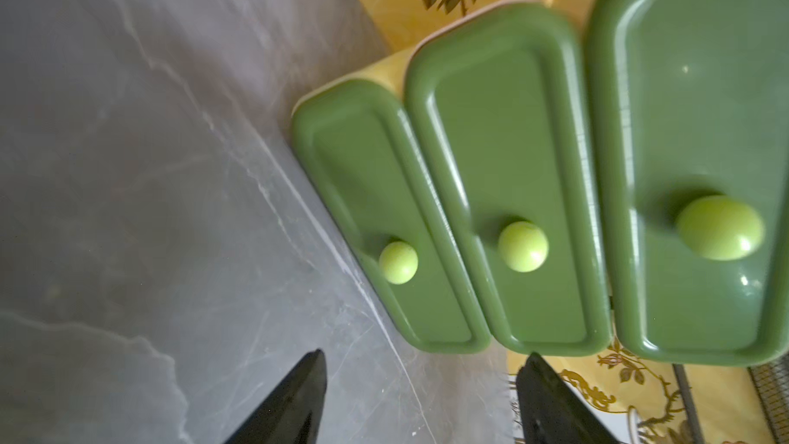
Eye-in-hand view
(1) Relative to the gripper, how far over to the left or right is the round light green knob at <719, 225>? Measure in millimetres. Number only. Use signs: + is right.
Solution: +115
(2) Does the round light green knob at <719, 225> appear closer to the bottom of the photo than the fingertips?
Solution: no
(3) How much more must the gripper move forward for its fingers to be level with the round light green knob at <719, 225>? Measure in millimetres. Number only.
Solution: 32
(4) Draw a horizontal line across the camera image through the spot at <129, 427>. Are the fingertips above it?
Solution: yes
